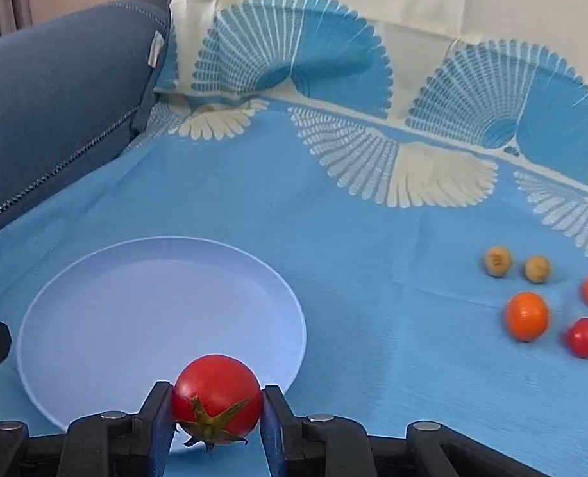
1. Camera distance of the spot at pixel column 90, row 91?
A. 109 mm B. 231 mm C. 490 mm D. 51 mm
C
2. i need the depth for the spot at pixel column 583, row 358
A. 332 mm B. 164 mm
A
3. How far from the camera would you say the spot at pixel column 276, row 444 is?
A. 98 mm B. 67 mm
A
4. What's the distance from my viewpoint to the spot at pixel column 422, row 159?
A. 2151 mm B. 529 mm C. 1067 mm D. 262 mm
B
